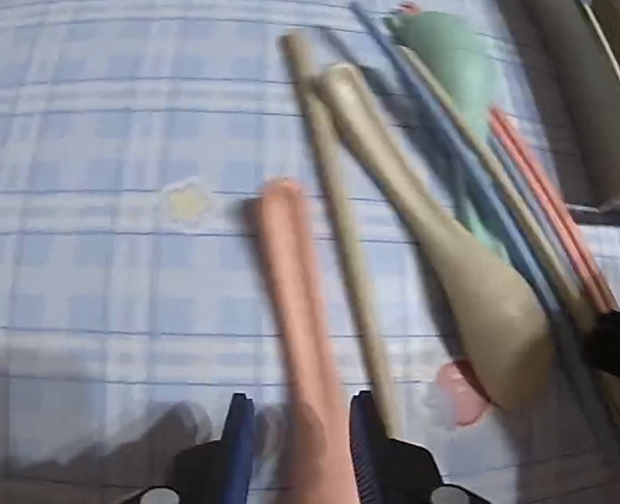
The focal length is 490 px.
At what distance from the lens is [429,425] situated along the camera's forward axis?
6.17 inches

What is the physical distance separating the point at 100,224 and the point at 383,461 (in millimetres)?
122

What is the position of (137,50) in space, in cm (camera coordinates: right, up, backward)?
(-7.0, 8.5, -18.1)

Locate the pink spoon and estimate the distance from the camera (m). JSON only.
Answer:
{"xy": [314, 414], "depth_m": 0.148}

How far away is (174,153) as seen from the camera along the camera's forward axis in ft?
0.557

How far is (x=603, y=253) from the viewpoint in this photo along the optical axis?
0.194 meters

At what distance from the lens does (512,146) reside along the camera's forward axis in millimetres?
193

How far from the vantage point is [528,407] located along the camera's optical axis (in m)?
0.165

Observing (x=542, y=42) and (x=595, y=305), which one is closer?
(x=595, y=305)

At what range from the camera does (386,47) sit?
0.639 feet

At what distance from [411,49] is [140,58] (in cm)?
11.2

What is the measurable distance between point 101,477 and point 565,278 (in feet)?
0.606

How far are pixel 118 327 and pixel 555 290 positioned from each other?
0.163 m

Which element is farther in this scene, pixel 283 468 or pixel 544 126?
pixel 544 126

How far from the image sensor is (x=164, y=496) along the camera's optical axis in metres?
0.076

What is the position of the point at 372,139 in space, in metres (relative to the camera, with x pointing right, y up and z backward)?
(0.023, 0.042, -0.178)

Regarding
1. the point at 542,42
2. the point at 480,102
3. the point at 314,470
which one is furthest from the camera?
the point at 542,42

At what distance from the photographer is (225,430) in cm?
10.3
